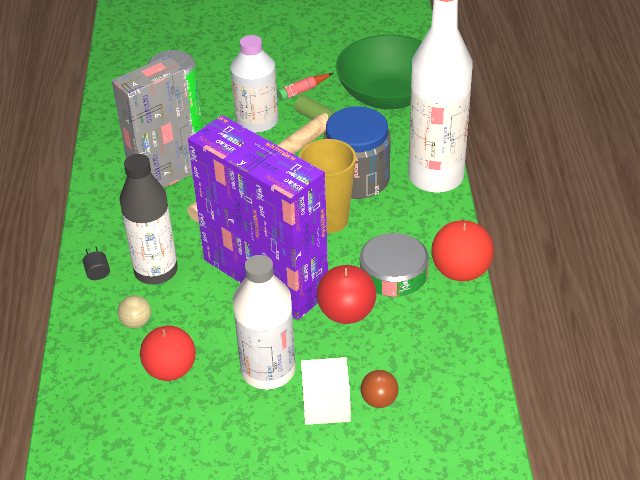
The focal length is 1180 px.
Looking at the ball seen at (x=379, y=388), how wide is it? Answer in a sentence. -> The real-world width of the ball seen at (x=379, y=388) is close to 0.04 m.
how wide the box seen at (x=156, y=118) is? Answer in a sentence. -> Width-wise, the box seen at (x=156, y=118) comes in at 0.09 m.
